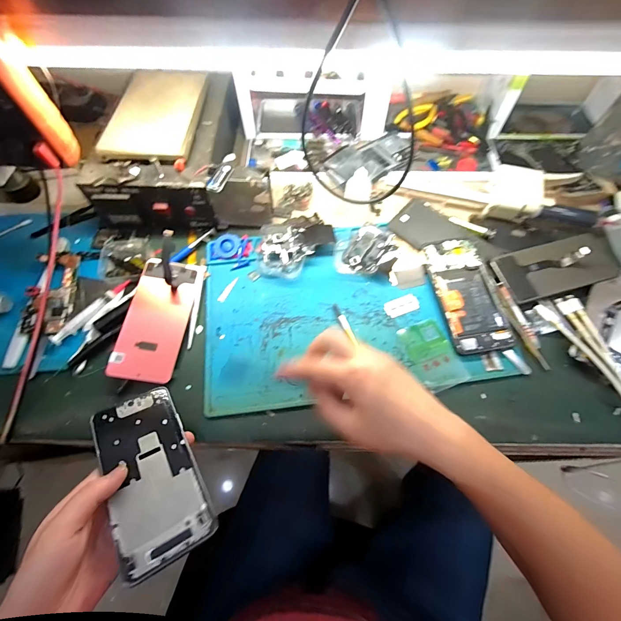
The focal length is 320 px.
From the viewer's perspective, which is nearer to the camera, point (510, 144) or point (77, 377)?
point (77, 377)

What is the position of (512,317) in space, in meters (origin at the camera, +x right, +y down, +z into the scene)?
(0.257, 0.009, 0.411)

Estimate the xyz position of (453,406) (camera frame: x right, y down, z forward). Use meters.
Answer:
(0.162, 0.109, 0.366)

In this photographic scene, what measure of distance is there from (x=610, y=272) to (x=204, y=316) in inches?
21.38

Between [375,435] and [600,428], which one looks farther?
[600,428]

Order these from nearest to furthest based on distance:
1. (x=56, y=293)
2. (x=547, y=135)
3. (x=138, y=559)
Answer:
(x=138, y=559), (x=56, y=293), (x=547, y=135)

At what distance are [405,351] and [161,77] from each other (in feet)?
1.670

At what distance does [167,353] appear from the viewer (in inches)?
15.34

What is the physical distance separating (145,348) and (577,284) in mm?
556

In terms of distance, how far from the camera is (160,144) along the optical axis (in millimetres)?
451

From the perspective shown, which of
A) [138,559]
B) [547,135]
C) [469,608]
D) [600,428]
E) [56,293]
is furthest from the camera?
[547,135]

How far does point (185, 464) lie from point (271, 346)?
0.508ft

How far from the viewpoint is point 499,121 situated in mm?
535

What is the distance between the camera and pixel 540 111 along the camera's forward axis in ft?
2.009

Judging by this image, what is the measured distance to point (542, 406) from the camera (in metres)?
0.369

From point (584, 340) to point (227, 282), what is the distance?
17.79 inches

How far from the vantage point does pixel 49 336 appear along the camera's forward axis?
0.394m

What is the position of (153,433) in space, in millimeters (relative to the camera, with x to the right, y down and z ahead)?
(-158, 124, 325)

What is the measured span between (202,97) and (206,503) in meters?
0.517

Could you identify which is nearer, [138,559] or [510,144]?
[138,559]

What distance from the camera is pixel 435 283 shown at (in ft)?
1.400

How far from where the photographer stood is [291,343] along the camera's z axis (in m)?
0.402

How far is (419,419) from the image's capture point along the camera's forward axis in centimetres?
25.1
